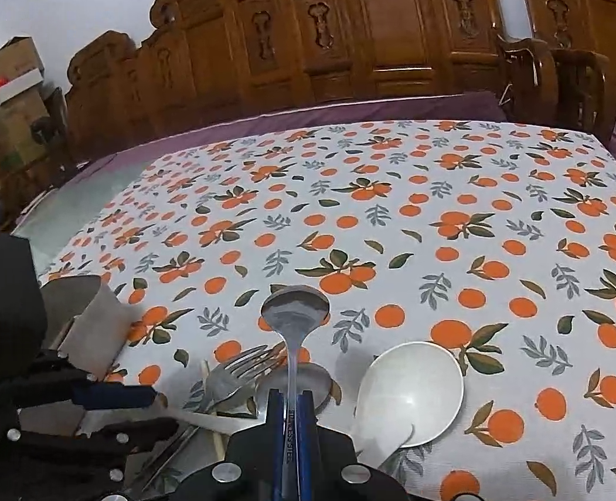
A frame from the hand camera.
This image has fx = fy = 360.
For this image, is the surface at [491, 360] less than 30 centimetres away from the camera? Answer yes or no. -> yes
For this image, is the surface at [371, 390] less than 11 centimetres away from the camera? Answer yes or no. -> no
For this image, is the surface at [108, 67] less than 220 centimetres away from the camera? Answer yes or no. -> yes
